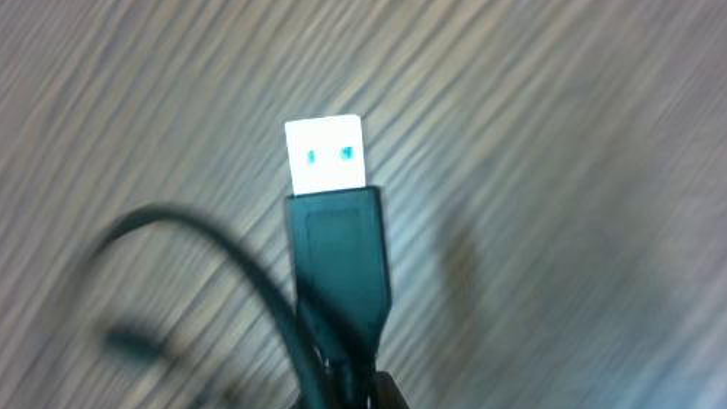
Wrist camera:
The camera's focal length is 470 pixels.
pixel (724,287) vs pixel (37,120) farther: pixel (37,120)
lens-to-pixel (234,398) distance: 20.1 cm
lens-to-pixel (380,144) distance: 20.1 cm
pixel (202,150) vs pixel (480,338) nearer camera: pixel (480,338)
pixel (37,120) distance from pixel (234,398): 16.8 cm
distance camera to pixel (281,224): 20.5 cm
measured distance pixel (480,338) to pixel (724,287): 9.1 cm
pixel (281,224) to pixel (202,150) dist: 5.1 cm
